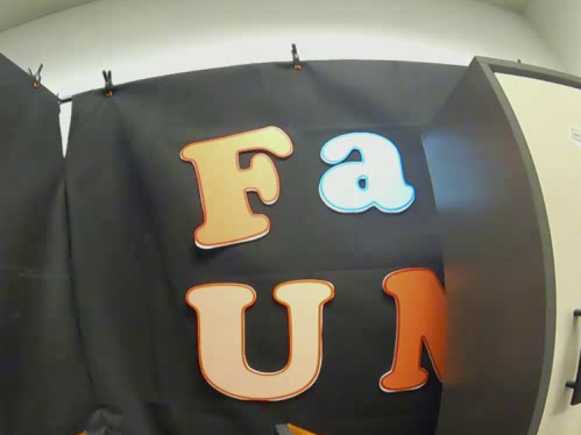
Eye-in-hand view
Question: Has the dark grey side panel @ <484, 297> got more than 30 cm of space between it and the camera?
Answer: yes

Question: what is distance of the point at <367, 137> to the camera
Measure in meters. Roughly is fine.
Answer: roughly 0.96 m

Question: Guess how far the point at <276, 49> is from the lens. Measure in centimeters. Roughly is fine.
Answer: roughly 105 cm

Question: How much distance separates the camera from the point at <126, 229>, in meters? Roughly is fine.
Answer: roughly 0.87 m

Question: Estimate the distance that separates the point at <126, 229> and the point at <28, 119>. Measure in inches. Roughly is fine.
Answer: roughly 16 in

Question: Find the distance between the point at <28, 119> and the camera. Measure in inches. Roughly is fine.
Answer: roughly 28 in

